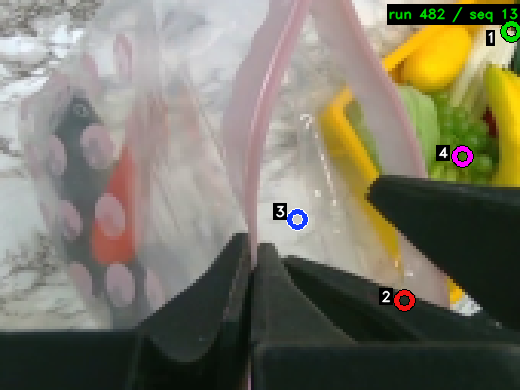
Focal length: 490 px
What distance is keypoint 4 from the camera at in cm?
Roughly 52.7 cm
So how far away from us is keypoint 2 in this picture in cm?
Roughly 12.1 cm
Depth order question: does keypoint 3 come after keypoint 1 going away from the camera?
Nope
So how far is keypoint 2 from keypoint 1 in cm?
Roughly 59.1 cm
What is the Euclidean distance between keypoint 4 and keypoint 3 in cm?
Roughly 19.7 cm
